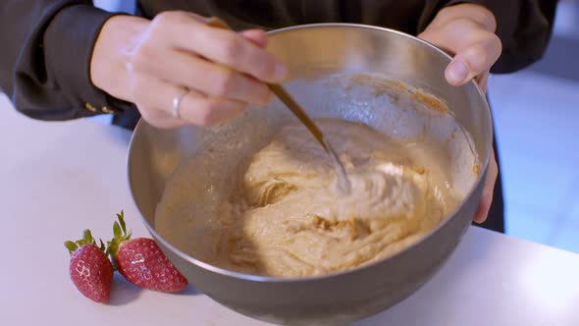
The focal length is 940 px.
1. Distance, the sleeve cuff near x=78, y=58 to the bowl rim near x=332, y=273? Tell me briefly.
approx 268mm
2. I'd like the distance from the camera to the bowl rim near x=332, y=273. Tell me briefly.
Looks like 534mm.
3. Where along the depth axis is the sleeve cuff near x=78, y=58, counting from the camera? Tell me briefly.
About 679mm from the camera.
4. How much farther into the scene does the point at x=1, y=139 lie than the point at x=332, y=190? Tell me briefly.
Looks like 139mm.
